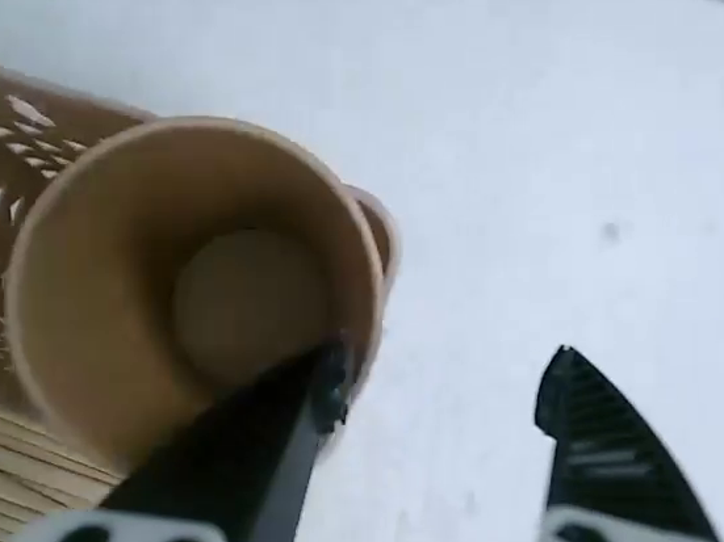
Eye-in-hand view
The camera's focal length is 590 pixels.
what is distance of the point at <109, 522> to the camera
(Unit: inches) Digits only.
Answer: 3.0
How far away from the viewer does the point at <681, 415> sit (inches)? Digits only.
Answer: 12.3
Need depth of the point at <609, 204> from the camera. (Unit: inches) Digits only.
Answer: 12.5
How far back from the lens is the point at <498, 45> (inches)? Digits only.
Answer: 12.5
Distance from the point at <672, 315> to the point at <498, 45> (inches)? Digits only.
Answer: 6.8
Depth to the point at <260, 8>, please. (Unit: inches) Digits only.
Answer: 11.9
Please compute the straight-line distance between the point at <288, 45> and the point at <260, 8>. (Unit: inches) Digits only.
Answer: 0.9
What's the depth of the point at <672, 315> in this frame (inches)? Digits only.
Answer: 12.5
